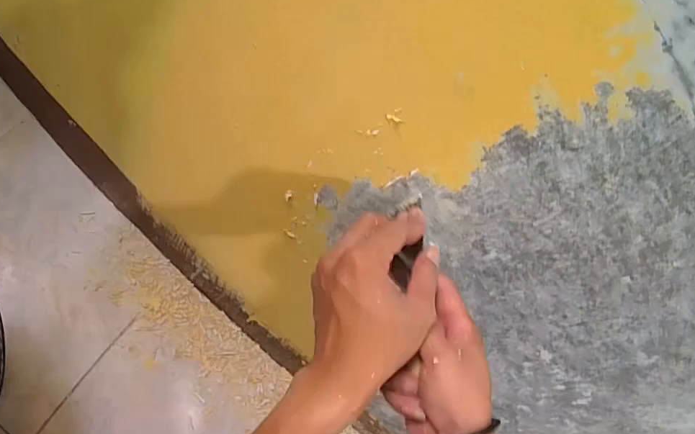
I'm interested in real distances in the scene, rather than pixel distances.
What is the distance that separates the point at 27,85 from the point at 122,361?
1.677ft

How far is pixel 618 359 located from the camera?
334 mm

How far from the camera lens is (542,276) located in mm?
333

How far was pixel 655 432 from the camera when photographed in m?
0.35

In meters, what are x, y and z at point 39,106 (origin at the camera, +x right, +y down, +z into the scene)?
(-0.521, -0.218, 0.617)

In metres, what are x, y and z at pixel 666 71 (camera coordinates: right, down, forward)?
(0.181, -0.094, 0.197)

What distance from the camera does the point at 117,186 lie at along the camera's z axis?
2.013 ft

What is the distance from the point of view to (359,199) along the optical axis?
0.39 m

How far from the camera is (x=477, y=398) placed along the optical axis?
273mm

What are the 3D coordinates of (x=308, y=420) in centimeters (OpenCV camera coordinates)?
(-2.3, 12.1, 24.5)

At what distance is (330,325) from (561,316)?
8.16 inches

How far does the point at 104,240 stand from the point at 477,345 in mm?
567

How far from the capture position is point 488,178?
31.3 cm

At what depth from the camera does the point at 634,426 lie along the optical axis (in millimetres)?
362

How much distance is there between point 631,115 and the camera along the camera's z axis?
227 millimetres
